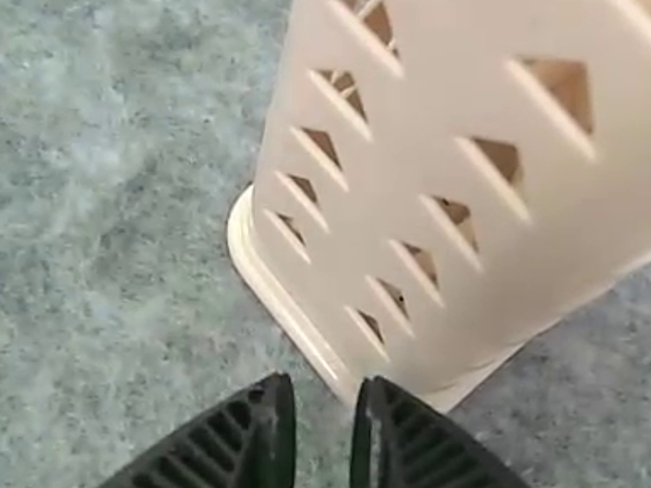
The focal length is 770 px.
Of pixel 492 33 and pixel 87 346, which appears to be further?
pixel 87 346

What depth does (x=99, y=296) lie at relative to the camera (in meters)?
0.160

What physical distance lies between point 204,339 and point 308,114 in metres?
0.060

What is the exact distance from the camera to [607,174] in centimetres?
8.4

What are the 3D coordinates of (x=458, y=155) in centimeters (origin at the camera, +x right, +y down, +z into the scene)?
(1.7, -1.2, 10.1)

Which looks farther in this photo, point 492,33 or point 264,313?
point 264,313

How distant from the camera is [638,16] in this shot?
2.83 inches

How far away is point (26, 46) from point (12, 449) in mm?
93

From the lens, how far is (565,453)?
0.559 feet

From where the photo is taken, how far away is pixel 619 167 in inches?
3.24

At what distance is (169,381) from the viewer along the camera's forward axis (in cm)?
15.6

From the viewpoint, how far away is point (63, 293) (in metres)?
0.158

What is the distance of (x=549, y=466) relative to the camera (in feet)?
0.552

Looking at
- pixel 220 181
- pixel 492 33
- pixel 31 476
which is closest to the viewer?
pixel 492 33

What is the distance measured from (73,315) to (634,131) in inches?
4.60

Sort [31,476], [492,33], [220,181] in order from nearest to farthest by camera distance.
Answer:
[492,33], [31,476], [220,181]

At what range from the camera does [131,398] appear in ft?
0.502

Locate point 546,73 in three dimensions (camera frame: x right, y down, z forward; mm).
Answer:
(25, -19, 86)

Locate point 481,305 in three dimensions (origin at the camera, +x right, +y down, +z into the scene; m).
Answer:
(0.024, 0.009, 0.116)

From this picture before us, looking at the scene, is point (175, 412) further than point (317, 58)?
Yes

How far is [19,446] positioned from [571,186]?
0.111 m

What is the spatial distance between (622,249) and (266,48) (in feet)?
0.419
